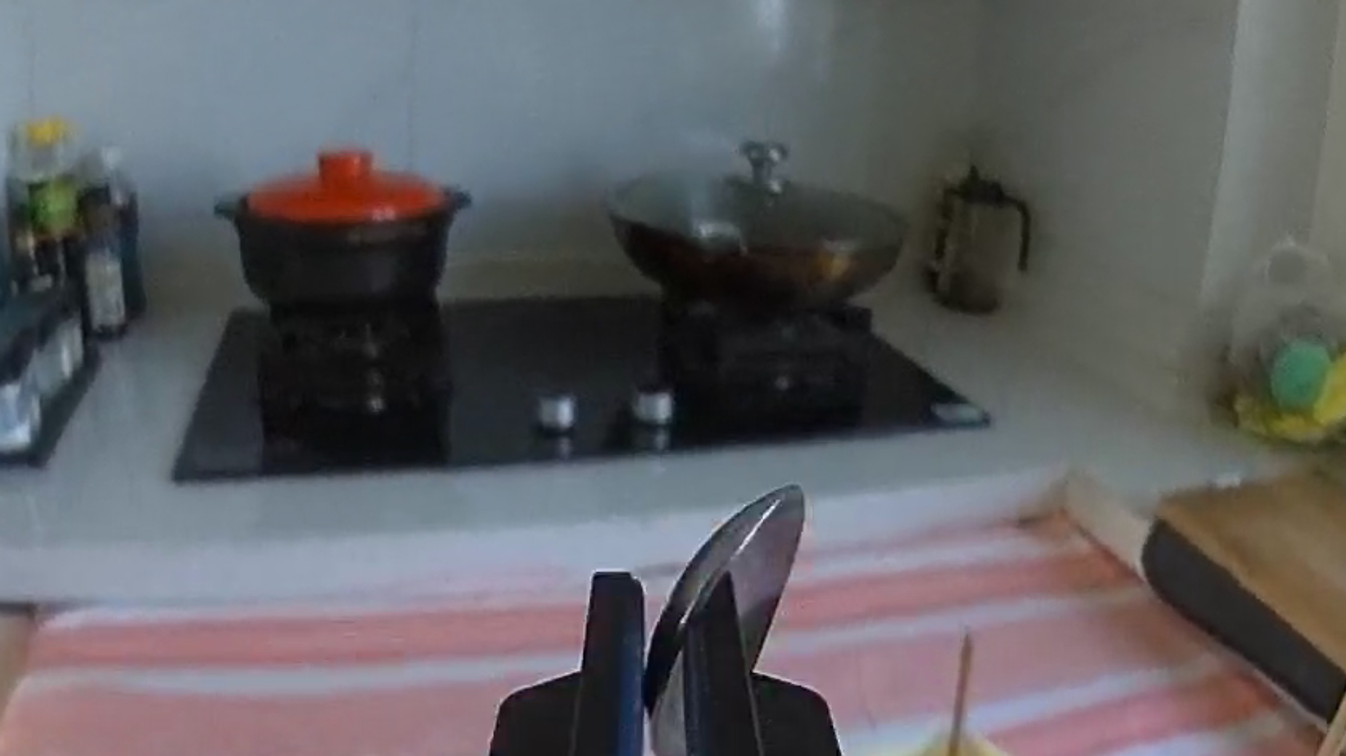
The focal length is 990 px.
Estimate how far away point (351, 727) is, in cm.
56.7
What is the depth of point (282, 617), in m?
0.66
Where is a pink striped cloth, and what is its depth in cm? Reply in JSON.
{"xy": [255, 739], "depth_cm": 54.5}
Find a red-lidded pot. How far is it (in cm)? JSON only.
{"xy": [353, 233], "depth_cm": 84.8}
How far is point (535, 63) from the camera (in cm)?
117.9
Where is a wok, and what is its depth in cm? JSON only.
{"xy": [781, 247], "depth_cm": 89.8}
